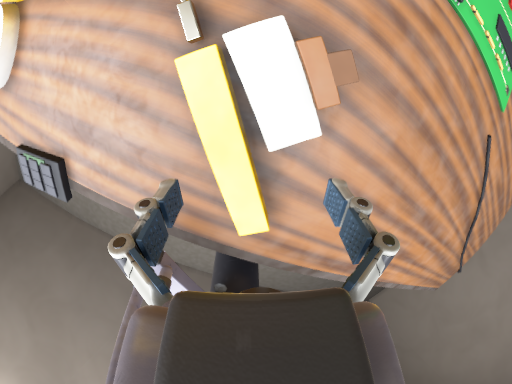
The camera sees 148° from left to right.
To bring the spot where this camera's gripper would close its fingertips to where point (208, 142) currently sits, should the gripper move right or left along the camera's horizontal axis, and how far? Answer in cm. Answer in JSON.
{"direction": "left", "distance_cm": 4.9}

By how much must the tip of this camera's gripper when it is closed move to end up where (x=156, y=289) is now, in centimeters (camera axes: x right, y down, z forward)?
(-3.8, 4.0, -7.4)

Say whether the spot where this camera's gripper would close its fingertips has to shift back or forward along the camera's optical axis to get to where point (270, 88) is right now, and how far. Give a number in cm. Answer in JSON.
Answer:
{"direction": "forward", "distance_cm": 2.8}

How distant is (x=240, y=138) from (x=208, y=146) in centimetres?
3.6

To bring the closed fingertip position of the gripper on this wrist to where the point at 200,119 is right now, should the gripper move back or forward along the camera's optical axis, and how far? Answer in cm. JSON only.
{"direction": "forward", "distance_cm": 4.8}

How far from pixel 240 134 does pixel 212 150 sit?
0.04m

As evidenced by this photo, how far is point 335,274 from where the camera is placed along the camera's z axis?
0.41 metres

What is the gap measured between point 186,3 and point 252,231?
295 millimetres

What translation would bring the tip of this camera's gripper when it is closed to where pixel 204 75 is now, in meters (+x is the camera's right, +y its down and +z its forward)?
(-0.048, -0.111, 0.023)

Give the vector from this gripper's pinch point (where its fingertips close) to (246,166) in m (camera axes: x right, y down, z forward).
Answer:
(-0.009, -0.028, 0.079)

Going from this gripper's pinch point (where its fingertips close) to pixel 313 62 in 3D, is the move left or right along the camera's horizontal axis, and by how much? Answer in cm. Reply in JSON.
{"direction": "right", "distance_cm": 5.3}

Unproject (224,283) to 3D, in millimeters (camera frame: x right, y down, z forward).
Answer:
(-67, 194, 386)

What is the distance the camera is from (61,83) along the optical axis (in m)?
0.16

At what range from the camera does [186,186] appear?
272mm

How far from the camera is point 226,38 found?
0.14 metres

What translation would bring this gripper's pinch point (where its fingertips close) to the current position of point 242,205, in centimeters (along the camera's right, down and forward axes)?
(-1.5, 1.8, 10.9)

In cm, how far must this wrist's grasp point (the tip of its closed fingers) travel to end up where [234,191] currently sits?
10.0

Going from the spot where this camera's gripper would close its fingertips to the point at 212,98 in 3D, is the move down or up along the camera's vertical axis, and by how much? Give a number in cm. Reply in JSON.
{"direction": "up", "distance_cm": 9.1}

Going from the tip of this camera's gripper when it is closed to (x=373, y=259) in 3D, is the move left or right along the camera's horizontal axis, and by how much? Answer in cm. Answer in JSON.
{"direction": "right", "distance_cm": 5.4}

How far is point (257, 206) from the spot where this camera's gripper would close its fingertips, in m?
0.11
